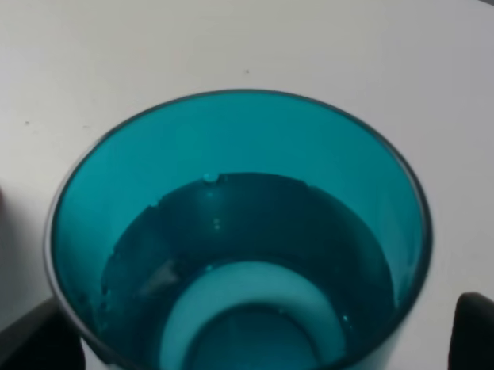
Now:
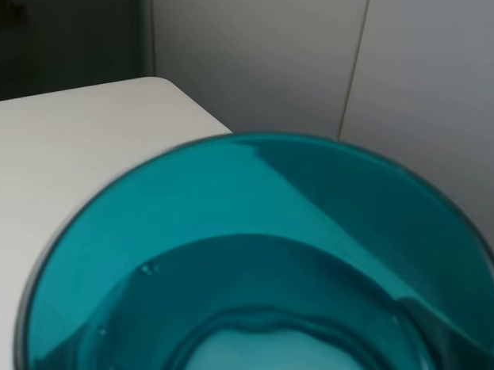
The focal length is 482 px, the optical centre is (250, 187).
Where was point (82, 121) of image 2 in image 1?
out of view
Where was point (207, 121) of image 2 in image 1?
out of view
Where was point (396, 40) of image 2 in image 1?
out of view
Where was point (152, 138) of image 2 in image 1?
out of view
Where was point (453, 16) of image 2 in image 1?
out of view
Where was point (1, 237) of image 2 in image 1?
out of view
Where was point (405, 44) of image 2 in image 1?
out of view
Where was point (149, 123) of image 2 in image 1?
out of view
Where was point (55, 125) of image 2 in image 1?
out of view
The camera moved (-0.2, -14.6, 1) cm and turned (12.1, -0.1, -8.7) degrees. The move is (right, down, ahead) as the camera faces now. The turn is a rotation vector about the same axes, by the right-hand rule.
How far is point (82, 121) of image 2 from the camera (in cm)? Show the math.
Match in image 1: out of view, so can't triangulate
Depth ≈ 52.9 cm
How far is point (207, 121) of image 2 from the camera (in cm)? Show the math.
Match in image 1: out of view, so can't triangulate
Depth ≈ 54.6 cm
